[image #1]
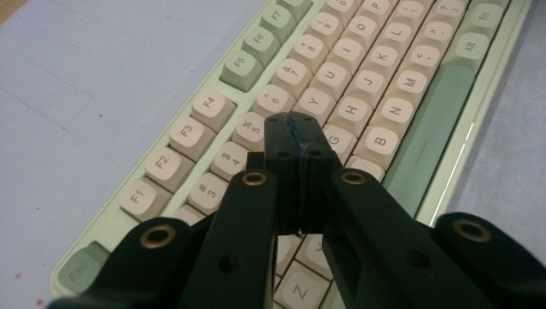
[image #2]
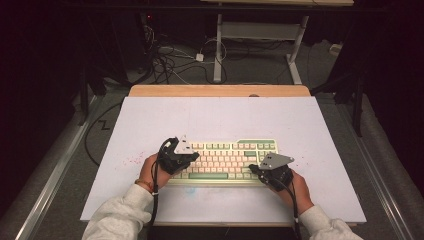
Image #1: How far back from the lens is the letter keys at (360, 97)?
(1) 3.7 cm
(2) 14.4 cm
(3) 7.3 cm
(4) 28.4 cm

(2) 14.4 cm

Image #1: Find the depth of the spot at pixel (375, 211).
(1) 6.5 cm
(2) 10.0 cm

(1) 6.5 cm

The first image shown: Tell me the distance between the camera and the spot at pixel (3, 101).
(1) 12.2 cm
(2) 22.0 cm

(2) 22.0 cm

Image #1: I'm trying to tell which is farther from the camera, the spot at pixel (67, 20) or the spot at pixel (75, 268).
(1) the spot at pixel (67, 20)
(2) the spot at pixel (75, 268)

(1) the spot at pixel (67, 20)

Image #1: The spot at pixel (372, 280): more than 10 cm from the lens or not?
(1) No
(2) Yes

(1) No

